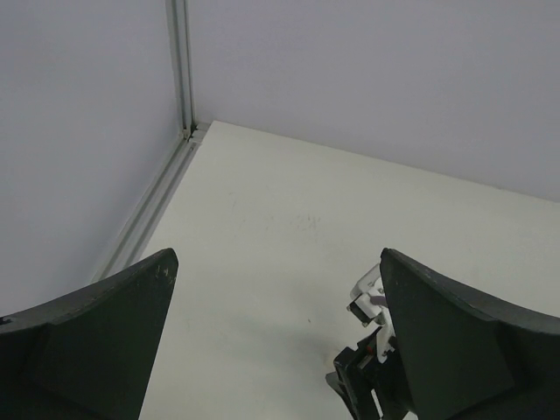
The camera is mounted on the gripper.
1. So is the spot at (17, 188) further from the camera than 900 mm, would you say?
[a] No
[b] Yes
[a] No
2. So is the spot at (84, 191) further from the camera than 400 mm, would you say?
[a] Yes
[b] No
[a] Yes
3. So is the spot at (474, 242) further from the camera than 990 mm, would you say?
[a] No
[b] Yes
[a] No
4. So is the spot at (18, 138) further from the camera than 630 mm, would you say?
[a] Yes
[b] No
[b] No
